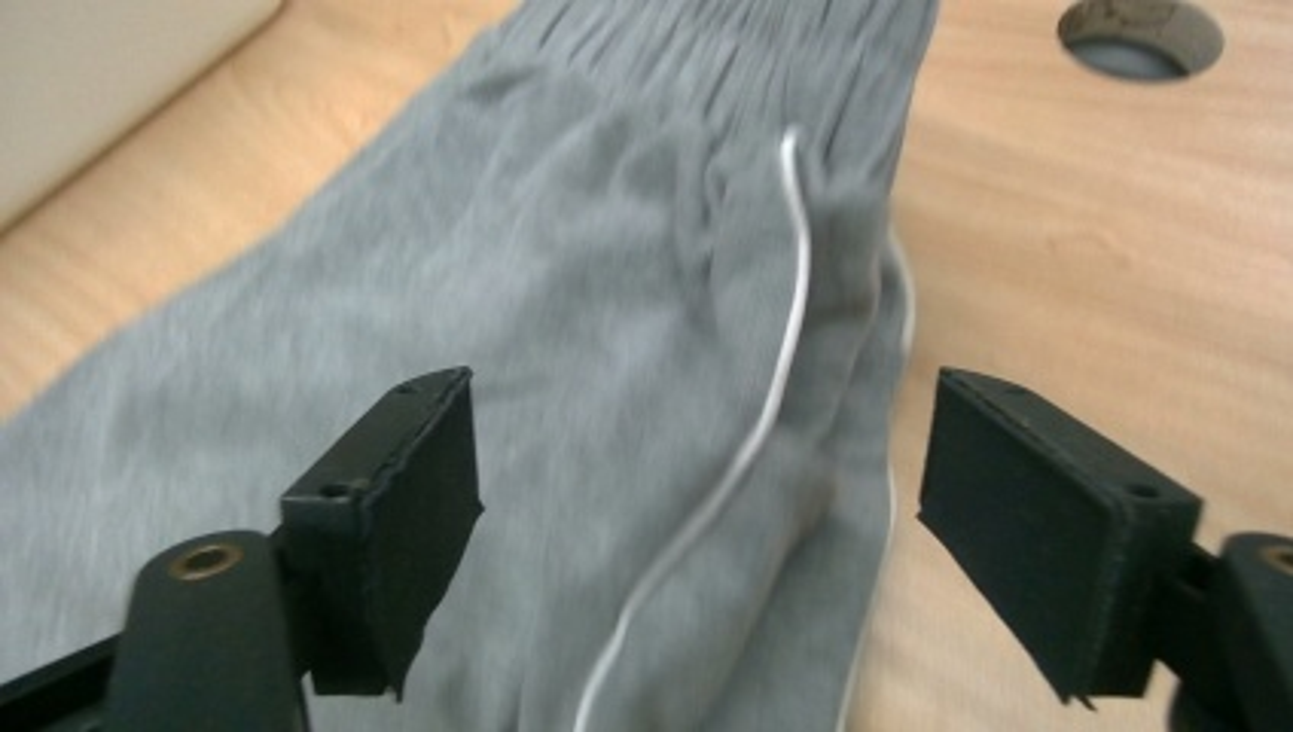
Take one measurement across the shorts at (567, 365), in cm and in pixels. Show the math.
Real size ~ 24.3 cm
Edges: (77, 365), (904, 365)
Apparent size = 904 - 77 = 827 px
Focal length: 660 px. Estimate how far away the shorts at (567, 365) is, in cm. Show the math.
Distance = focal length * real size / apparent size = 660 * 24.3 / 827 = 19.4 cm
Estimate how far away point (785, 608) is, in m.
0.138
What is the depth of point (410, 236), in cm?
21.2
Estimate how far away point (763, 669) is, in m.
0.132
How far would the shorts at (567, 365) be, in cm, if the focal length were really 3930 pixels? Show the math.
Distance = focal length * real size / apparent size = 3930 * 24.3 / 827 = 115.5 cm
